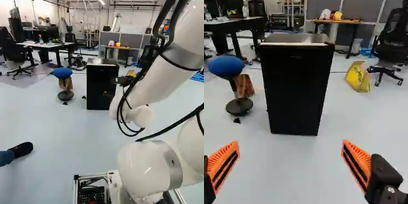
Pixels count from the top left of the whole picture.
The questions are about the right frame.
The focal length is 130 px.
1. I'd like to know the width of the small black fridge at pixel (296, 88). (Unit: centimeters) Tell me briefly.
The small black fridge at pixel (296, 88) measures 44.3 cm across.
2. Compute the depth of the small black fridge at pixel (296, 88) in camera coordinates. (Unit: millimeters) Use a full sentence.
The small black fridge at pixel (296, 88) appears at a camera distance of 930 mm.
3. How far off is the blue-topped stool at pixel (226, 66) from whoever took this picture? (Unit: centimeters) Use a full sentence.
Looking through the camera, the blue-topped stool at pixel (226, 66) is about 110.1 cm away.
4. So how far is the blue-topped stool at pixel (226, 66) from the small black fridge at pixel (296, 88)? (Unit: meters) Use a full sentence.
The actual distance between the blue-topped stool at pixel (226, 66) and the small black fridge at pixel (296, 88) is close to 0.650 m.
